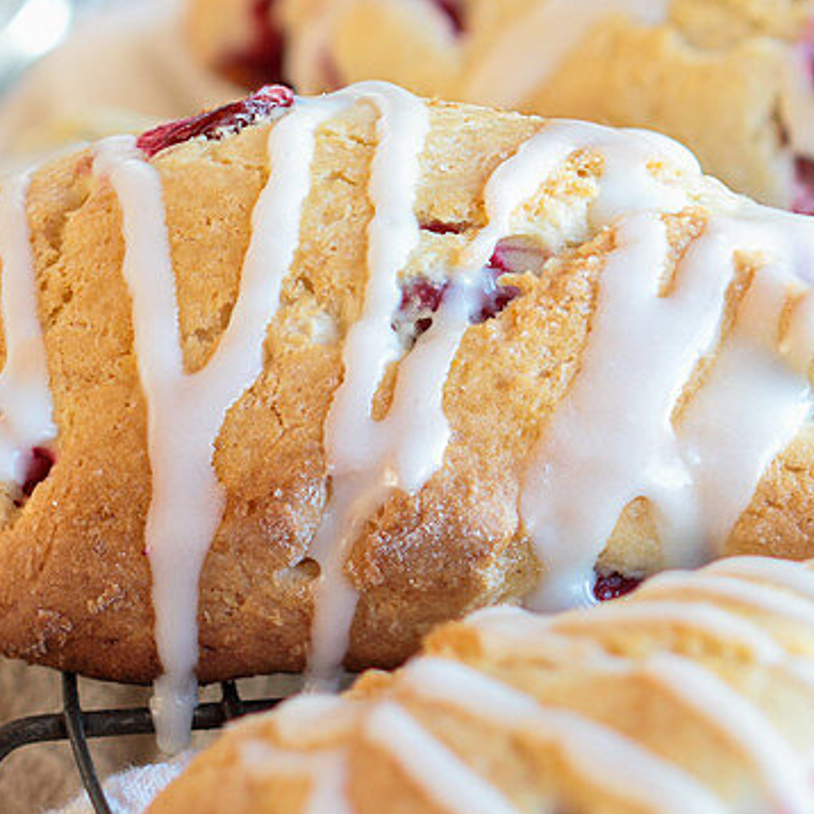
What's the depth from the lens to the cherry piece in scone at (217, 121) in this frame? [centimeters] 30.6 cm
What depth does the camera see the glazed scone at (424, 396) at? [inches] 11.2 in
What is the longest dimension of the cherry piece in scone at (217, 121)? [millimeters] 13 mm
